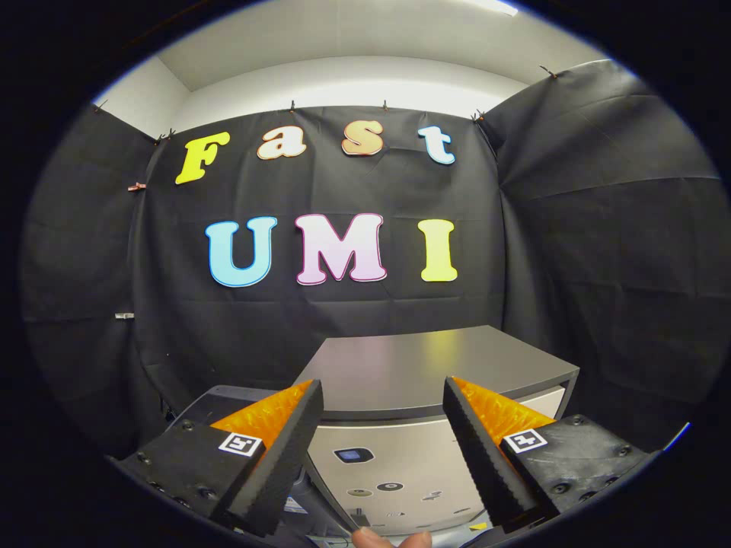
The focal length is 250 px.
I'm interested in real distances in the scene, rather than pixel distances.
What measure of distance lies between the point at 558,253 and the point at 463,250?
1.345 ft

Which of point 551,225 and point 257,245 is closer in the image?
point 551,225

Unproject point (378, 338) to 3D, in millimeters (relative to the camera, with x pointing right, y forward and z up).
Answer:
(27, 517, -158)

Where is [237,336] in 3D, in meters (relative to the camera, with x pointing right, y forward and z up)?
(-0.525, 0.895, -0.281)

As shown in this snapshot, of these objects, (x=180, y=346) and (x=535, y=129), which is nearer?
(x=535, y=129)

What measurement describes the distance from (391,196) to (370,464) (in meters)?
1.041

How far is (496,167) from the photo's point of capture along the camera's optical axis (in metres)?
1.011

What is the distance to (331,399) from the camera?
0.872ft

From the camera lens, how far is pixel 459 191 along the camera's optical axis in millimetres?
1028

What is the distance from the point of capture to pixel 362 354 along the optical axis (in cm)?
42.6

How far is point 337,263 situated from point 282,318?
33.1 centimetres

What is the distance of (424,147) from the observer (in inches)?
41.40

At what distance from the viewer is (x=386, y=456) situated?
23.5 cm

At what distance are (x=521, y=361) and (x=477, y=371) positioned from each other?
0.084 m

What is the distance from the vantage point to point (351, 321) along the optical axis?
3.153 ft

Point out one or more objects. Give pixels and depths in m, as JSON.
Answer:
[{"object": "washing machine", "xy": [416, 425], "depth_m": 0.237}]

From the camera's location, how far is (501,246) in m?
0.978
